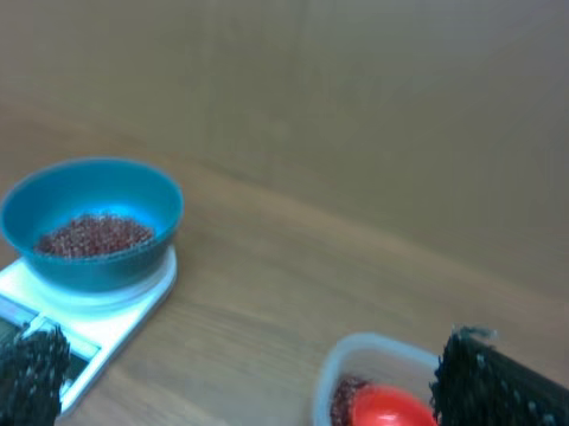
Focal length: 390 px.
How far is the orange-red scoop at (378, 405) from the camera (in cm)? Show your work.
Real size ≈ 6.0 cm
Endpoints: (352, 405), (424, 405)
Apparent size = 424 − 352 = 72 px
Depth = focal length × real size / apparent size = 390 × 6.0 / 72 = 32.5 cm
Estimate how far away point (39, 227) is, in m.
0.41
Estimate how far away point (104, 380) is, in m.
0.34
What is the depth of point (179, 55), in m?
0.60
